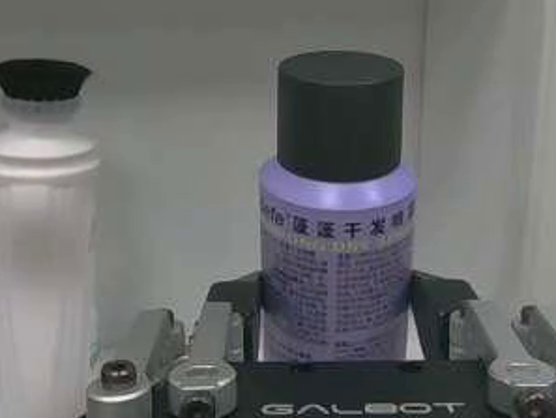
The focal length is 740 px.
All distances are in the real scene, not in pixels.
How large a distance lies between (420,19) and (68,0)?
0.165 meters

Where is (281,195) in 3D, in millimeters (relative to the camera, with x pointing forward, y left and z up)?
(181, -1, 3)

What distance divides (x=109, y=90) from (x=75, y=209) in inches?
3.57

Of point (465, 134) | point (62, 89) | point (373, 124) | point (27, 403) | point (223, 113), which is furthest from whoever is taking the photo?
point (223, 113)

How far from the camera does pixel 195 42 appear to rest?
13.18 inches

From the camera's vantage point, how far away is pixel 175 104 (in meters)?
0.342

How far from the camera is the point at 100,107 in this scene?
335 mm

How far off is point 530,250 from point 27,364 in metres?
0.186

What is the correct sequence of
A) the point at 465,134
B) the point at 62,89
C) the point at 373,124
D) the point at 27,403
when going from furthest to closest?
the point at 465,134 > the point at 27,403 > the point at 62,89 > the point at 373,124

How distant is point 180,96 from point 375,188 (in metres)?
0.182

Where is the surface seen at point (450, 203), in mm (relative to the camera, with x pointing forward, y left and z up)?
(340, -79, 3)

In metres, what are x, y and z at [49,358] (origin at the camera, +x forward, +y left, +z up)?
(0.270, 0.080, -0.052)

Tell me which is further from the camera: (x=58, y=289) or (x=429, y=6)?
(x=429, y=6)

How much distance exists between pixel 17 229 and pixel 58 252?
0.052 ft

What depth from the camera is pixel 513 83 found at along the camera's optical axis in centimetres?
27.5

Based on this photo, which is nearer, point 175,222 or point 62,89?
point 62,89

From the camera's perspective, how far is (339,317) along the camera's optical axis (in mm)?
189

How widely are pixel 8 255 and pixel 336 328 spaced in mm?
128

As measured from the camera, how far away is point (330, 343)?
0.193 metres

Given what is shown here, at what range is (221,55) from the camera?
1.114ft

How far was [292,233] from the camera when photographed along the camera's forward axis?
0.183 m

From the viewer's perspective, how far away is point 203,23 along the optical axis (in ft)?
1.091
